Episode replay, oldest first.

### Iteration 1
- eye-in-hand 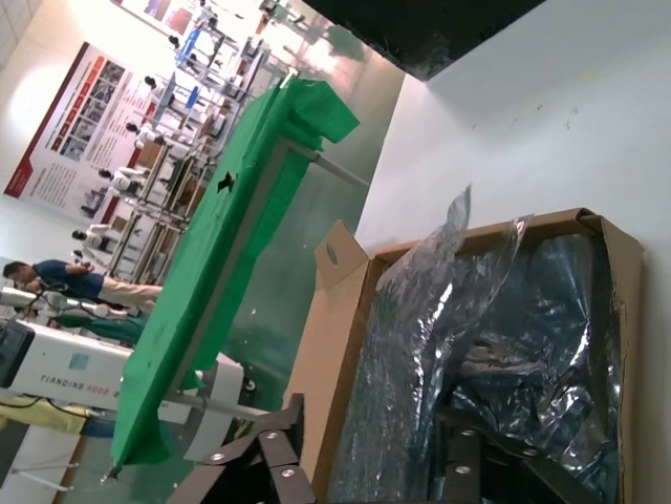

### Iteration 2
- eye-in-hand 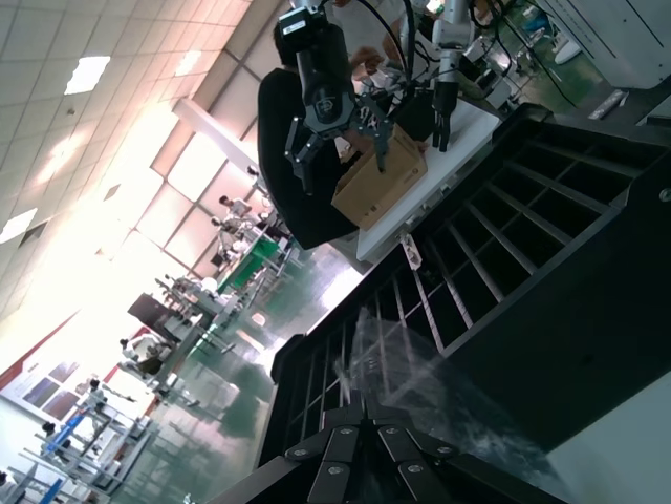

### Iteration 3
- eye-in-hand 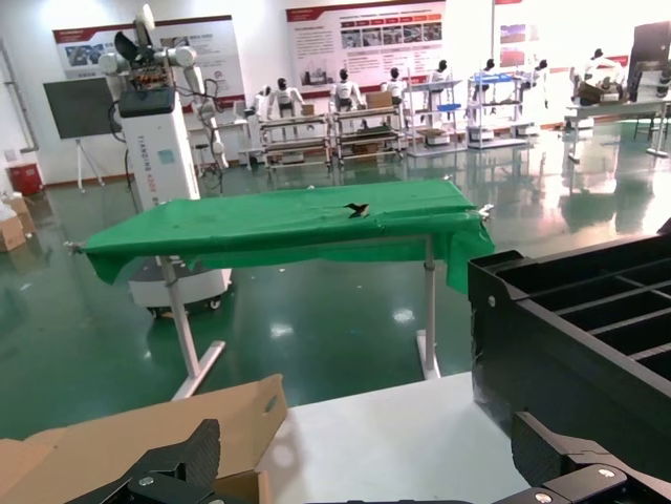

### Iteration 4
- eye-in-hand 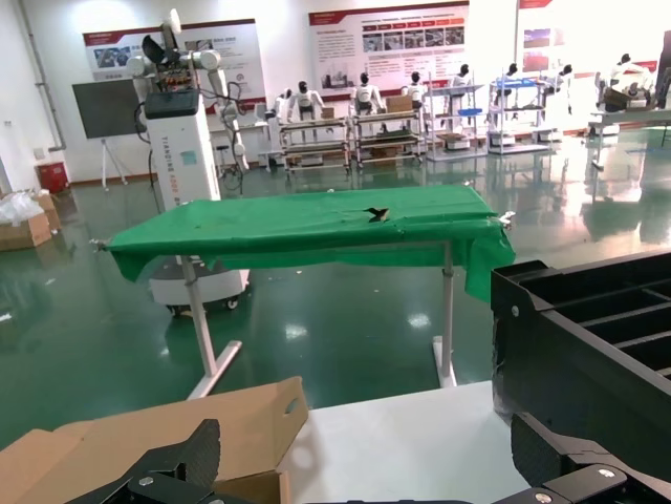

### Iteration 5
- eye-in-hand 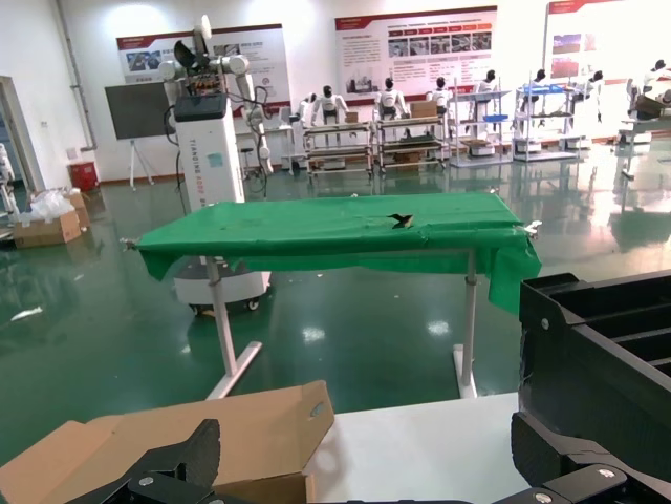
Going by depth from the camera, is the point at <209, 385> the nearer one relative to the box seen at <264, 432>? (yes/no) no
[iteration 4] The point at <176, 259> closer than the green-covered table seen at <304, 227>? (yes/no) no
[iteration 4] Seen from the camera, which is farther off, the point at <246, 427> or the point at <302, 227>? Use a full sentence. Given the point at <246, 427> and the point at <302, 227>, the farther one from the lens is the point at <302, 227>.
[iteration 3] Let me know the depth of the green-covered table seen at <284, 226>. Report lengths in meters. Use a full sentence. The green-covered table seen at <284, 226> appears at a camera distance of 1.22 meters.
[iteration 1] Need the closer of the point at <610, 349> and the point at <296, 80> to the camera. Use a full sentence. Out of the point at <610, 349> and the point at <296, 80>, closest to the camera is the point at <610, 349>.
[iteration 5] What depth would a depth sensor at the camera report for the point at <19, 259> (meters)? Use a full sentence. The image puts the point at <19, 259> at a depth of 3.72 meters.
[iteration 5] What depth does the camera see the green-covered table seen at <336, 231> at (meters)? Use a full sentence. From where the picture was taken, the green-covered table seen at <336, 231> is about 1.25 meters away.
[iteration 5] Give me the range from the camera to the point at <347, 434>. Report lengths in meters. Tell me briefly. The point at <347, 434> is at a depth of 0.46 meters.
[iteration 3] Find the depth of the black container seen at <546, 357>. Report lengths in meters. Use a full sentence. The camera's distance to the black container seen at <546, 357> comes out to 0.32 meters.
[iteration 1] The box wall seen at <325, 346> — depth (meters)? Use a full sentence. Relative to the camera, the box wall seen at <325, 346> sits at a depth of 0.43 meters.
